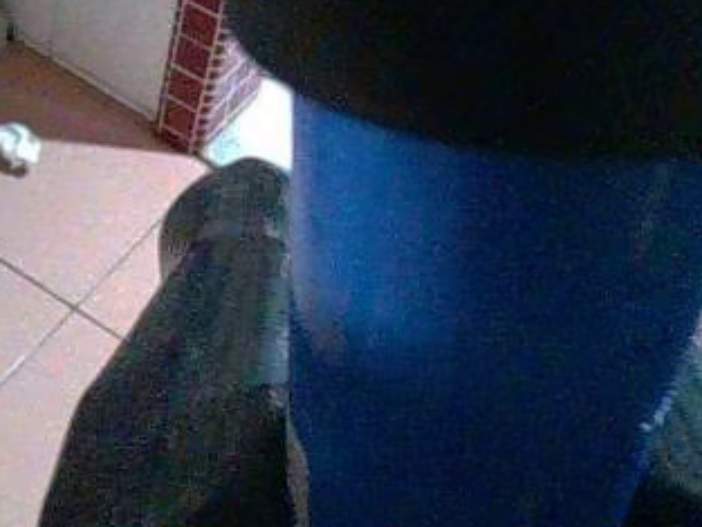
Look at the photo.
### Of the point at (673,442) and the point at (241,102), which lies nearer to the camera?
the point at (673,442)

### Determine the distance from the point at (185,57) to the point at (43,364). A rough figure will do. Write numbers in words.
thirty-nine centimetres

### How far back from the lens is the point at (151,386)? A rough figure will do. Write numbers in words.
six centimetres

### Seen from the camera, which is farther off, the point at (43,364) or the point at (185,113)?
the point at (185,113)

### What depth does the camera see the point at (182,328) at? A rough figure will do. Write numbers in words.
seven centimetres

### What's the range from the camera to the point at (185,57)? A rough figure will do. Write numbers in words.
one hundred seven centimetres

